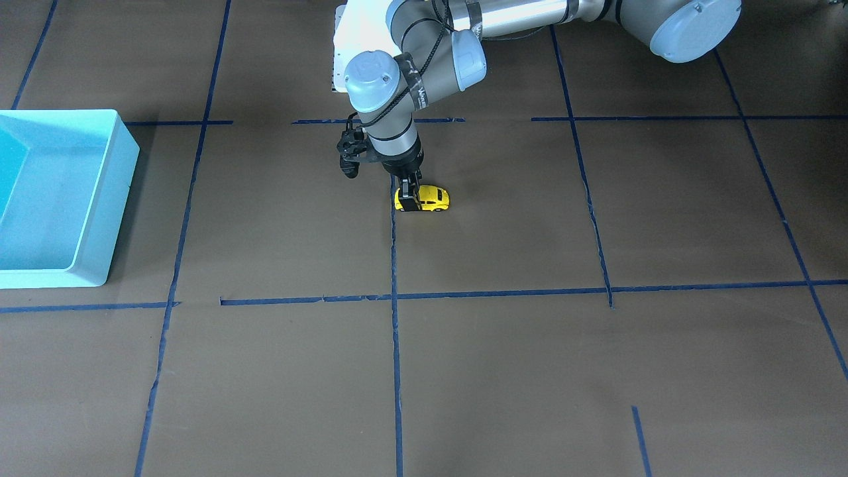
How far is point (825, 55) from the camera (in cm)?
113.3
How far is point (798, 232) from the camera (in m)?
0.926
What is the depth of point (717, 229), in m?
0.924
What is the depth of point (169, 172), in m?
0.920
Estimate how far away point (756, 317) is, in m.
0.848
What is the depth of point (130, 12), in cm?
108.6
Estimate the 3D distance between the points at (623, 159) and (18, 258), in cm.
118.7
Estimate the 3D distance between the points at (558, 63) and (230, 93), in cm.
75.4
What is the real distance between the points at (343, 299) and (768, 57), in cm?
117.7
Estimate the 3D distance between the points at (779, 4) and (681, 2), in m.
0.834
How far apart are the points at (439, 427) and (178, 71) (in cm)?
93.5
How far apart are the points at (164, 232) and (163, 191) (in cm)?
9.2
